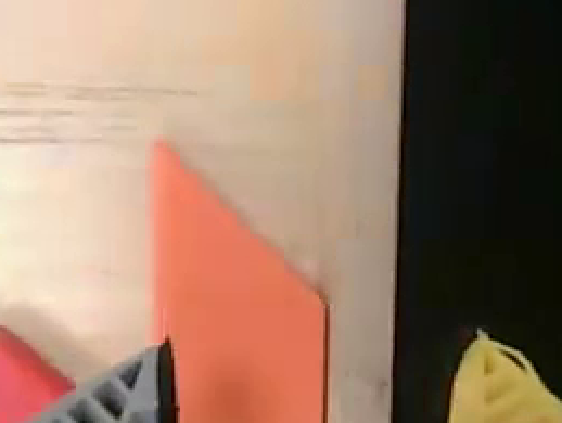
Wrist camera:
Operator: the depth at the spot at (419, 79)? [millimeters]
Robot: 148 millimeters
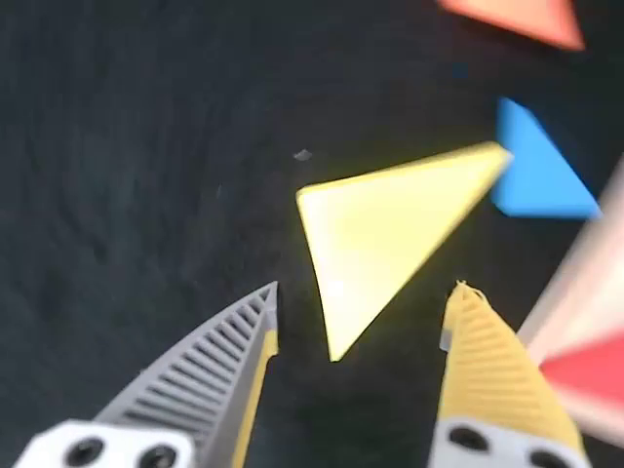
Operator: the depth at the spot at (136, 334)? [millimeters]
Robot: 168 millimeters
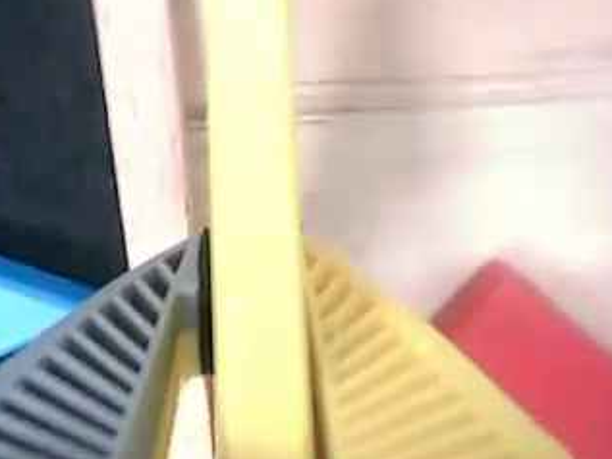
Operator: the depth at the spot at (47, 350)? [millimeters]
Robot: 100 millimeters
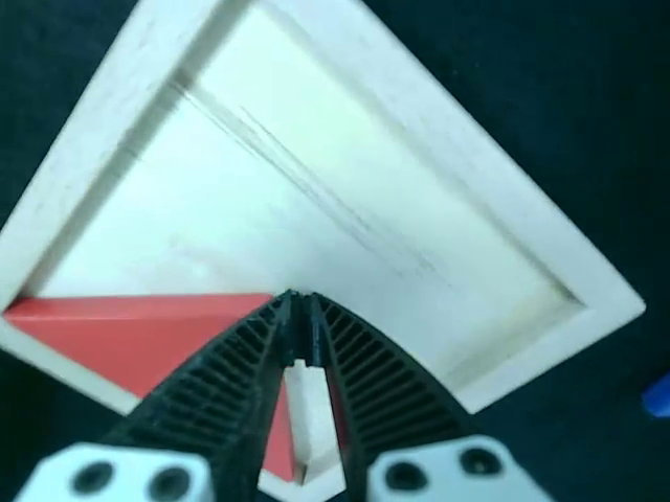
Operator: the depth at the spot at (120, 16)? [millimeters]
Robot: 94 millimeters
